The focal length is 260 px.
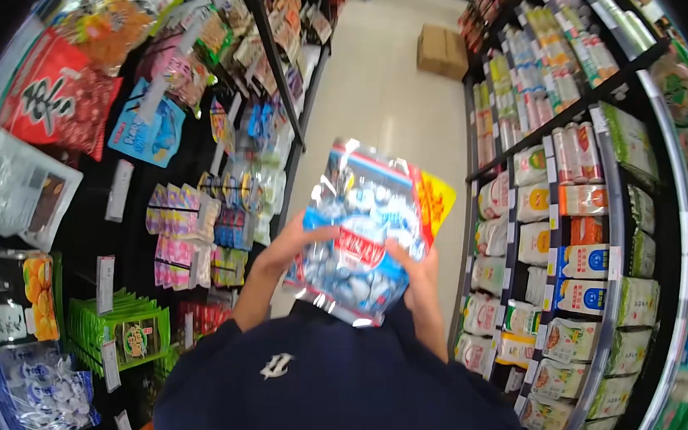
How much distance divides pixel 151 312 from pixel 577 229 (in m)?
1.387

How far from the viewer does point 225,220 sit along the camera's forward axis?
3.350 ft

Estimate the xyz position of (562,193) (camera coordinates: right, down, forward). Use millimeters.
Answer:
(807, -106, 695)

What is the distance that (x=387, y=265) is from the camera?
1.221ft

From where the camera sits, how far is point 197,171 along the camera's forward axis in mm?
985

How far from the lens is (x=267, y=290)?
15.64 inches

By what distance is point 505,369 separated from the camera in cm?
87.3

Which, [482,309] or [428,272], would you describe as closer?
[428,272]

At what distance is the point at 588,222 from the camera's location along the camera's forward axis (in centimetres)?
62.7

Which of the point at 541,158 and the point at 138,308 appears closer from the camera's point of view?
the point at 138,308

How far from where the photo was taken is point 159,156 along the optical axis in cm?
50.9

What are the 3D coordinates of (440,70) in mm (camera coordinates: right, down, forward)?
(696, -1080, 1580)

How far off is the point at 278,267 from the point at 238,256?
0.691m

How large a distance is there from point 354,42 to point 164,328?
2057mm

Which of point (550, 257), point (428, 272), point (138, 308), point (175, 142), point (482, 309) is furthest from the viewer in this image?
point (482, 309)

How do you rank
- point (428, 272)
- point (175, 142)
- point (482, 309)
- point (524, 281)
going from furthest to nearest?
point (482, 309), point (524, 281), point (175, 142), point (428, 272)

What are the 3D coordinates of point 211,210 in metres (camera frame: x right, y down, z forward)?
(-0.461, -0.025, 0.809)

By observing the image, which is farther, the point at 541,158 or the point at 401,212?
the point at 541,158

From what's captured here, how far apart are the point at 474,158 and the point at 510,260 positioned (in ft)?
2.685

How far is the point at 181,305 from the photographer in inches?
36.74

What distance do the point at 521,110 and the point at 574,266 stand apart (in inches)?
30.36

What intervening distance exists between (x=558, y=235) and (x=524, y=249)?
302mm

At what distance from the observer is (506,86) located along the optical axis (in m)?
1.131
